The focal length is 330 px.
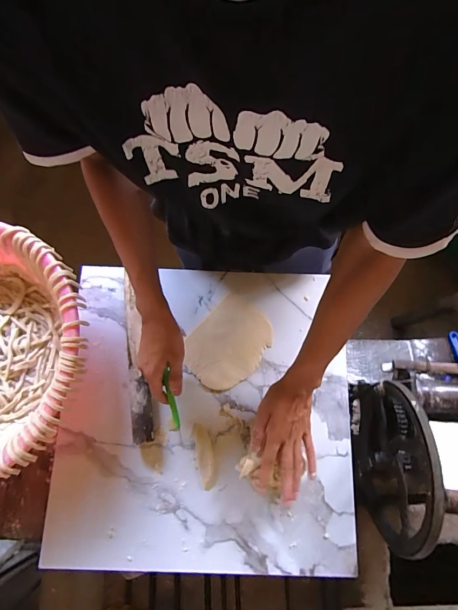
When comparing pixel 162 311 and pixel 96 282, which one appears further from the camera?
pixel 96 282

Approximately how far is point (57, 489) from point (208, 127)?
22.85 inches

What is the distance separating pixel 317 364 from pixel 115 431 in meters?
0.35

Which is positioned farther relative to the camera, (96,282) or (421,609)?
(421,609)

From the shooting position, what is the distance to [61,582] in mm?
705

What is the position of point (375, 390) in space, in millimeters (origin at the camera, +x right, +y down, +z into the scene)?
(272, 158, 617)

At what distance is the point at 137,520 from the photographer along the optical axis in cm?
53.1

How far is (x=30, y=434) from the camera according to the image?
463 millimetres

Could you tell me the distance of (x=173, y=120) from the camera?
0.926 feet

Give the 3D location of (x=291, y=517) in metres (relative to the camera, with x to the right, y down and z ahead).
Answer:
(0.101, 0.345, 0.540)

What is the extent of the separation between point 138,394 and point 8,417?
9.30 inches

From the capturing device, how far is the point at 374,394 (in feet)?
2.06

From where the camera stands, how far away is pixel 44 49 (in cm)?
23.7

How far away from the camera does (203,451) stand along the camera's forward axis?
1.802 ft

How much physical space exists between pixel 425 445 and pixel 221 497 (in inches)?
12.52

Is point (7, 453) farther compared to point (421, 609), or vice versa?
point (421, 609)

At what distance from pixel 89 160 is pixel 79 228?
1.77 meters

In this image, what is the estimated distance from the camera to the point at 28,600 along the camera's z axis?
2.453ft

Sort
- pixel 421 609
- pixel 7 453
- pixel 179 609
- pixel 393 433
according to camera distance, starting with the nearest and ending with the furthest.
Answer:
pixel 7 453 < pixel 393 433 < pixel 421 609 < pixel 179 609

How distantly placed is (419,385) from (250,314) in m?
0.32

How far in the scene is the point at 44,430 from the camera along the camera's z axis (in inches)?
18.24

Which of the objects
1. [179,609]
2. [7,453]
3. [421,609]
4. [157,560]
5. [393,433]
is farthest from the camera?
[179,609]

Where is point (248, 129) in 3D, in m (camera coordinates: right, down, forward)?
(0.016, -0.141, 0.267)
